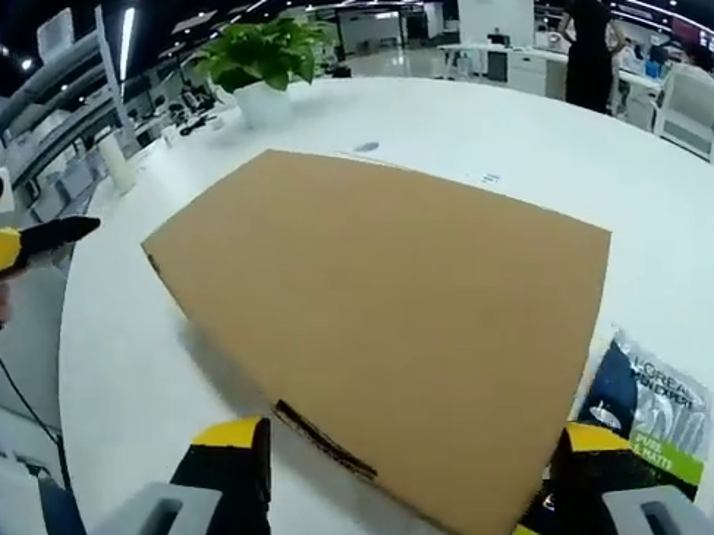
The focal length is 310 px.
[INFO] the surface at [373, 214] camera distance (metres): 0.155
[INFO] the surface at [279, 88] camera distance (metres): 0.662
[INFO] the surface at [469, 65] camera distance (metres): 4.028
